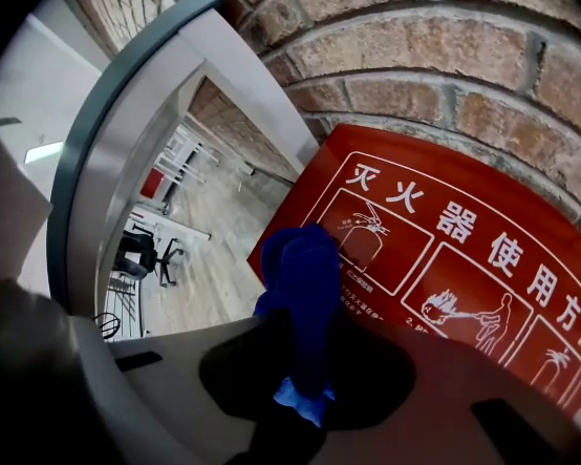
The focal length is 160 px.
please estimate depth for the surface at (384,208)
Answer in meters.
0.101 m.
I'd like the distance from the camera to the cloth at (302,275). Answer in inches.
3.8 in.
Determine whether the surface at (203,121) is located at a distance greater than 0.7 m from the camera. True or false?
True.
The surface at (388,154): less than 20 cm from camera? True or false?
True.
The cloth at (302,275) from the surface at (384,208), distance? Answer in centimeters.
7.5 cm.
